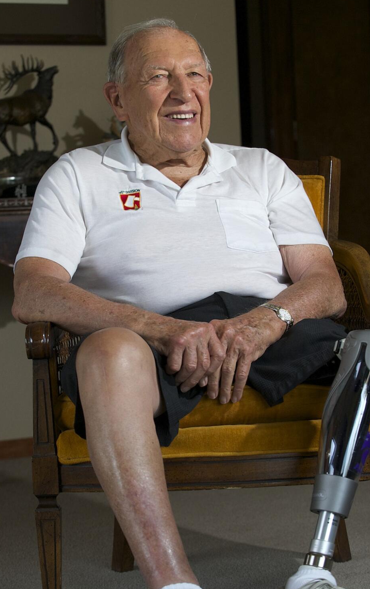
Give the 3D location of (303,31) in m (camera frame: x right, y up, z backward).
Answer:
(0.74, 1.64, -5.47)

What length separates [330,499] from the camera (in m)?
1.43

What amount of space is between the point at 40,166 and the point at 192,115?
56.8 inches

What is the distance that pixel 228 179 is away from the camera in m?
1.94

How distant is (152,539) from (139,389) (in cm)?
24

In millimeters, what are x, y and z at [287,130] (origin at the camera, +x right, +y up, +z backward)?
(634, 1017, -5416)

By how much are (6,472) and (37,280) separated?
1.71 metres

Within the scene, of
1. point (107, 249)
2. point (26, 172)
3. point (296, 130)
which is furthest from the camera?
point (296, 130)

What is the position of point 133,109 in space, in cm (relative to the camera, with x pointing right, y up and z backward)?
(-11, 41, -196)

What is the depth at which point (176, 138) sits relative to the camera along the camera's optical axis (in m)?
1.90

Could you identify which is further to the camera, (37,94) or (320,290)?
(37,94)

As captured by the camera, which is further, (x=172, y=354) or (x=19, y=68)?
(x=19, y=68)

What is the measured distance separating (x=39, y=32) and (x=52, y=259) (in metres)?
1.95

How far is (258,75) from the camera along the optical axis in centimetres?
559

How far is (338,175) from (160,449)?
1.11m

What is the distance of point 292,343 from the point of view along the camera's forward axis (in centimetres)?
161

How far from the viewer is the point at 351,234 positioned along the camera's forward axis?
570 centimetres

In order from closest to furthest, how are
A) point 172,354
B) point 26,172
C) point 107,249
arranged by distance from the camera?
point 172,354
point 107,249
point 26,172

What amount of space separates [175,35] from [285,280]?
0.60 m

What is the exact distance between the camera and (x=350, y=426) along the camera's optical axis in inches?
57.8

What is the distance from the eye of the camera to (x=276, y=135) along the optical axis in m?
5.41

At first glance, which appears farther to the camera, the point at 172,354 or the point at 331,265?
the point at 331,265

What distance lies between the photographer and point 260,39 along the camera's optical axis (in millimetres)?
5472
